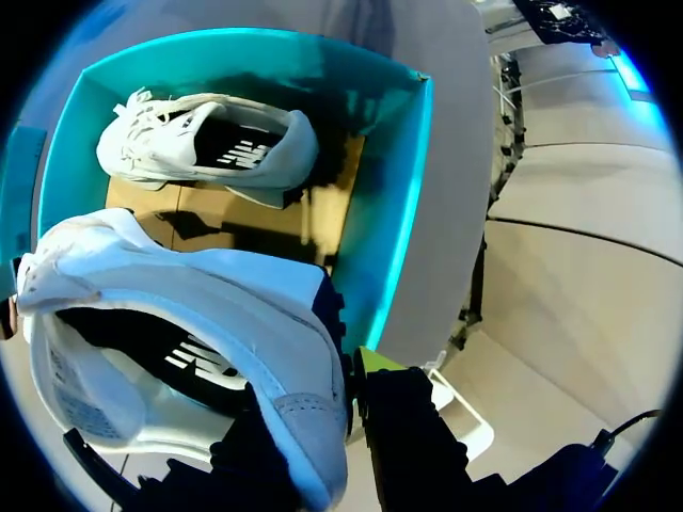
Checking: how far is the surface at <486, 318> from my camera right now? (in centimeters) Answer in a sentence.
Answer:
The depth of the surface at <486, 318> is 118.3 cm.
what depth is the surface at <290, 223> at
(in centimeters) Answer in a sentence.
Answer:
The camera sees the surface at <290, 223> at a depth of 25.5 cm.
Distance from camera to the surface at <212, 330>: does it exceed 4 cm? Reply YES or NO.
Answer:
YES
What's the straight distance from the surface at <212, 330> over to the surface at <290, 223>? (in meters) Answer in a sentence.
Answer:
The distance of the surface at <212, 330> from the surface at <290, 223> is about 0.199 m.
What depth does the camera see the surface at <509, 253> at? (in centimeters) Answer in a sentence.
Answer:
From where the picture was taken, the surface at <509, 253> is about 94.4 cm away.
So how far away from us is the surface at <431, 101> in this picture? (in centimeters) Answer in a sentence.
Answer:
The surface at <431, 101> is at a depth of 12.5 cm.
